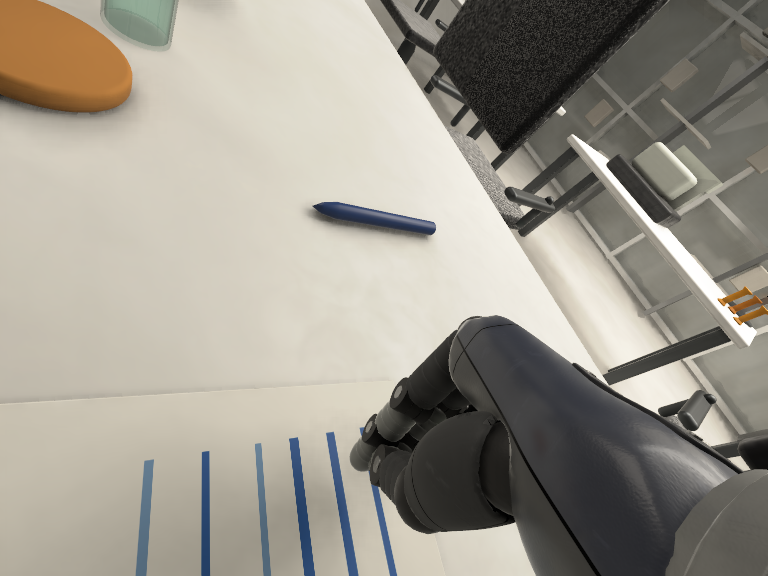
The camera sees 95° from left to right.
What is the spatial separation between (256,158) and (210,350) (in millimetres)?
189

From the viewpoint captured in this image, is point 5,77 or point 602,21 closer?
point 5,77

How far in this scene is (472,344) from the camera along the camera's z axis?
4.81 inches

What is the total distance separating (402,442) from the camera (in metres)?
0.180

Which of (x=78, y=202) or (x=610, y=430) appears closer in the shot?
(x=610, y=430)

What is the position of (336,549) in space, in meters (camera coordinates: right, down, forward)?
(-0.024, 0.134, 0.180)

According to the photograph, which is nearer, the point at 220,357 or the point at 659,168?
the point at 220,357

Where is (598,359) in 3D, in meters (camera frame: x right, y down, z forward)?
(1.410, 0.470, 2.309)

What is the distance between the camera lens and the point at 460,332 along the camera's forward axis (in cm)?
13.5

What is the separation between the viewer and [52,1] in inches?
10.90

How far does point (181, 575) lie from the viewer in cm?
14.3

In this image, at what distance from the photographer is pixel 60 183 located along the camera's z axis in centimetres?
20.4

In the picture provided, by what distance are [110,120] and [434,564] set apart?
0.359m

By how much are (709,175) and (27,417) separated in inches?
101.36

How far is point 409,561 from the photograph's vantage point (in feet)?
0.647

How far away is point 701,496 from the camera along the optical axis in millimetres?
59

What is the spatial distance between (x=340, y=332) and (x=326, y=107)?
320 mm

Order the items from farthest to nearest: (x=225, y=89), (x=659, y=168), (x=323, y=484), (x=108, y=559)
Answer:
(x=659, y=168) > (x=225, y=89) > (x=323, y=484) > (x=108, y=559)

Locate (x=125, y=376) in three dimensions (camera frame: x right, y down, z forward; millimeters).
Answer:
(-126, 43, 171)

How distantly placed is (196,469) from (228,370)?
0.052 meters

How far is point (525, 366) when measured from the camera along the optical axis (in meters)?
0.099

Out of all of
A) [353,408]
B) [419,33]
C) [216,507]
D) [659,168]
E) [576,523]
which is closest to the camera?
[576,523]

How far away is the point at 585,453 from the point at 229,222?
25.6cm
